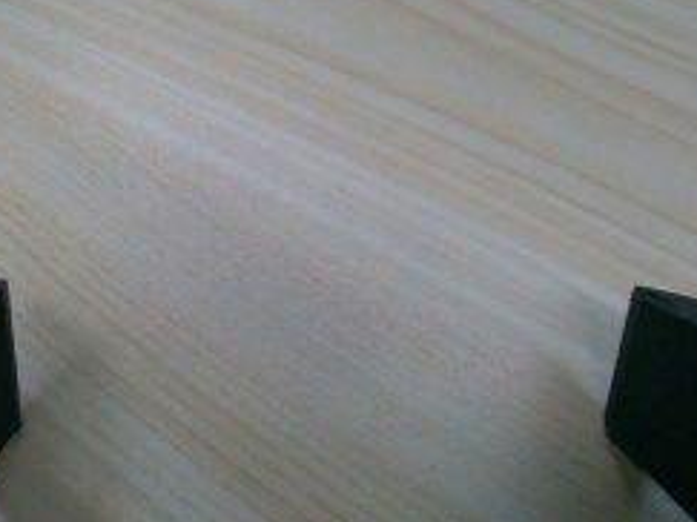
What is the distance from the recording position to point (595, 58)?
5.59 inches

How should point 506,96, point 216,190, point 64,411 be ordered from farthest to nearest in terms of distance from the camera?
1. point 506,96
2. point 216,190
3. point 64,411

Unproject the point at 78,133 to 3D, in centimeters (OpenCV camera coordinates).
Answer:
(-5.3, -2.5, 11.5)

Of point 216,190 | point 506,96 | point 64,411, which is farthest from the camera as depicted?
point 506,96

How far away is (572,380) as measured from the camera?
10.7cm

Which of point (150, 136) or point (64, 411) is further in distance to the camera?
point (150, 136)

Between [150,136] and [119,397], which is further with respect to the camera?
[150,136]

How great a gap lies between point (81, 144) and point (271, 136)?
37 mm

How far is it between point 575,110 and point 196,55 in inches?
3.09

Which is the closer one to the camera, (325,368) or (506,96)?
(325,368)

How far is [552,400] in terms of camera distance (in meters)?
0.105

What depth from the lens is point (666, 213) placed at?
0.125 metres

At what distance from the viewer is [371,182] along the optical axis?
0.120m

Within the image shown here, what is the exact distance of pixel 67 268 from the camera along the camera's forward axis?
0.102 metres

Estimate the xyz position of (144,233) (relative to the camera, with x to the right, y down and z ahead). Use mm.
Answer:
(-37, -5, 108)

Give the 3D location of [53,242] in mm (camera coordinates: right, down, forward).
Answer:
(-53, -3, 104)

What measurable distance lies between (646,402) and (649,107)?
0.075 meters

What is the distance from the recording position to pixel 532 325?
11.1 centimetres

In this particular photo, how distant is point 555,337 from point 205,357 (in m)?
0.058

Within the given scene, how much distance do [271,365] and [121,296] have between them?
28mm

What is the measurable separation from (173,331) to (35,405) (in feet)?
0.081

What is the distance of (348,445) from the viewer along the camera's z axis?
9.6 centimetres

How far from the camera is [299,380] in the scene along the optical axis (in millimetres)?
100
